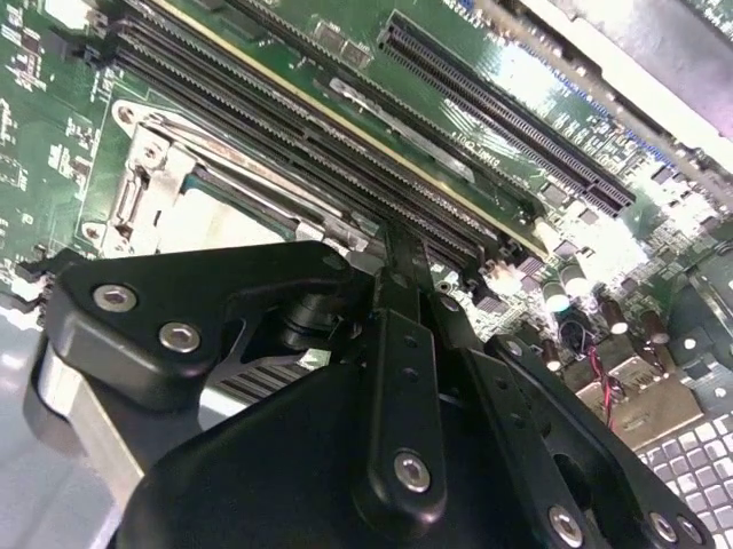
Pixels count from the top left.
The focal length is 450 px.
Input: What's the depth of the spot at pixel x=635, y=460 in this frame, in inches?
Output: 3.6 in
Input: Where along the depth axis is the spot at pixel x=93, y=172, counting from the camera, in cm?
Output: 16.5 cm
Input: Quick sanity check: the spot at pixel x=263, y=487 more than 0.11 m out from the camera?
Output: No
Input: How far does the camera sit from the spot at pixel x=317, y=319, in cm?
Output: 10.9 cm
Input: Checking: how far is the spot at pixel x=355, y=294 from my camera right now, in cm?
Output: 11.5 cm
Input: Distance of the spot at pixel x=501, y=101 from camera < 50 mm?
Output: No
